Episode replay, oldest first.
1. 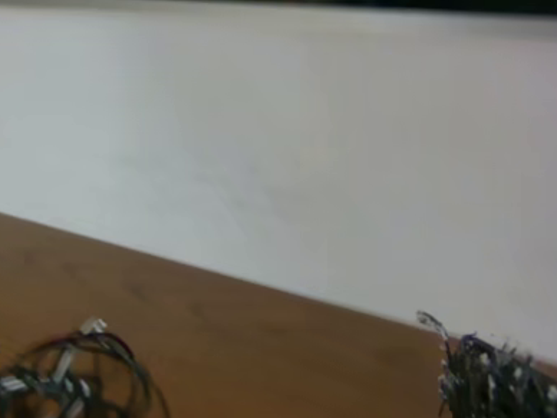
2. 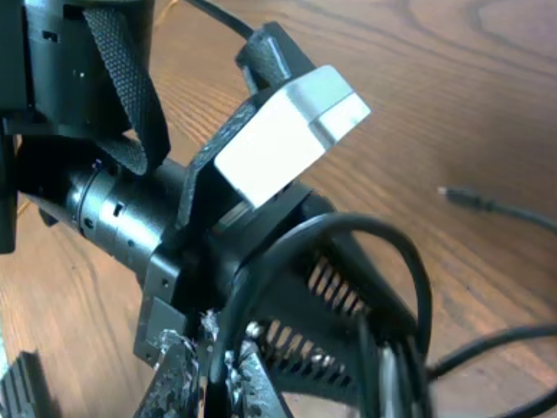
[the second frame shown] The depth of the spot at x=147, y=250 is 18.9 cm.
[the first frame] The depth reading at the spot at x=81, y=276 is 62.1 cm.
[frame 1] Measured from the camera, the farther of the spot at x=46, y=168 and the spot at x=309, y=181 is the spot at x=46, y=168.
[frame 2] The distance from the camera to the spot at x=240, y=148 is 16.3 cm.
